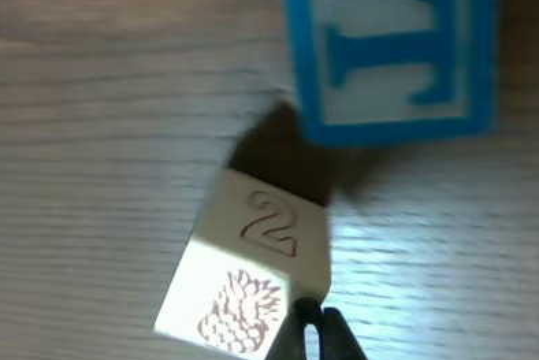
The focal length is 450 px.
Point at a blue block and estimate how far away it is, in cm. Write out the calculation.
Pixel: (391, 2)
Endpoints: (292, 50), (495, 33)
Apparent size = sqrt((495 - 292)^2 + (50 - 33)^2) = 204 px
Real size ≈ 3.1 cm
Depth = focal length * real size / apparent size = 450 * 3.1 / 204 = 6.8 cm
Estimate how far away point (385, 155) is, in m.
0.107
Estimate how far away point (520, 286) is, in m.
0.114
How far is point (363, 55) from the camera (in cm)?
7.0
